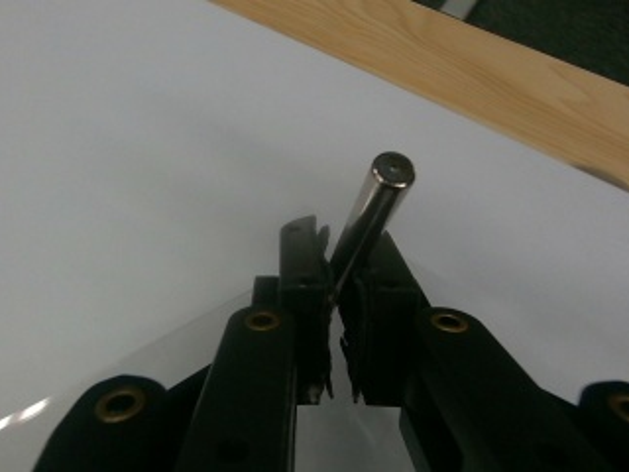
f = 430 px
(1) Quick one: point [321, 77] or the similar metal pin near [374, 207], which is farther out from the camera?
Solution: Farther: point [321, 77]
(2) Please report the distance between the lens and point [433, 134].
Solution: Roughly 17.3 centimeters from the viewpoint.
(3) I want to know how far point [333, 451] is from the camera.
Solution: Its depth is about 11.9 centimeters.
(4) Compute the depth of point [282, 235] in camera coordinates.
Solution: Roughly 10.3 centimeters.
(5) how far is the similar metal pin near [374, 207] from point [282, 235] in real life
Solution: Estimated: 3.3 centimeters.
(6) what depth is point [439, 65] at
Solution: Somewhere near 22.0 centimeters.
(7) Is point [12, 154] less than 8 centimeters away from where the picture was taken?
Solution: no
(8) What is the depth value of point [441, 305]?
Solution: That's 14.2 centimeters.
